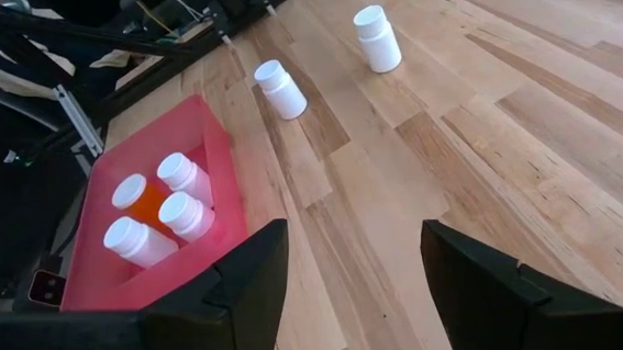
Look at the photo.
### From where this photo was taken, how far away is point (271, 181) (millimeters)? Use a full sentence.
Point (271, 181) is at a depth of 421 millimeters.

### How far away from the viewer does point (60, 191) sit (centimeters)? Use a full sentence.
The distance from the camera to point (60, 191) is 239 centimeters.

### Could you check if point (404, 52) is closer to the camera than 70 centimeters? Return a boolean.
True

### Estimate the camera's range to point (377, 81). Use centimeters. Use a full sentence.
The distance from the camera to point (377, 81) is 44 centimeters.

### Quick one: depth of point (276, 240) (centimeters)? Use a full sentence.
Relative to the camera, point (276, 240) sits at a depth of 9 centimeters.

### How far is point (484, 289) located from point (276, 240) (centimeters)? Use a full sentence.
Taking depth into account, point (484, 289) and point (276, 240) are 5 centimeters apart.

